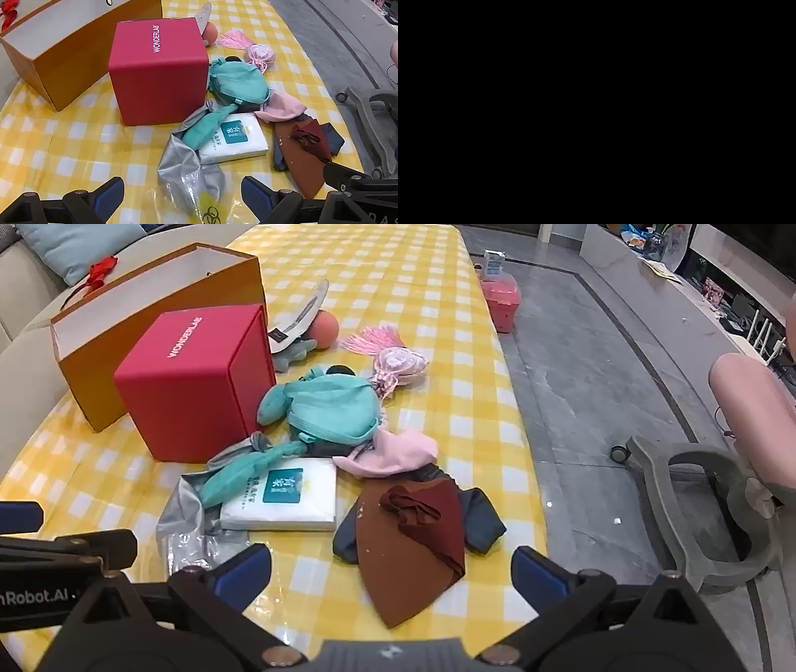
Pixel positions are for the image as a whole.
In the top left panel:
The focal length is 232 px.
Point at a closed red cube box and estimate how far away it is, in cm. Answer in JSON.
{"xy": [159, 71], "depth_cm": 26.6}
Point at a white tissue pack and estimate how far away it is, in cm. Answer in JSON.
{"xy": [238, 142], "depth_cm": 31.0}
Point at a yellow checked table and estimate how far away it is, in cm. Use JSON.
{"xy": [57, 142], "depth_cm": 32.8}
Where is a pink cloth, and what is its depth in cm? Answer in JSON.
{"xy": [281, 107], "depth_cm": 33.4}
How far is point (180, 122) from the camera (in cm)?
34.9
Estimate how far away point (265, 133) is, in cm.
34.0
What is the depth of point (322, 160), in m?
0.295
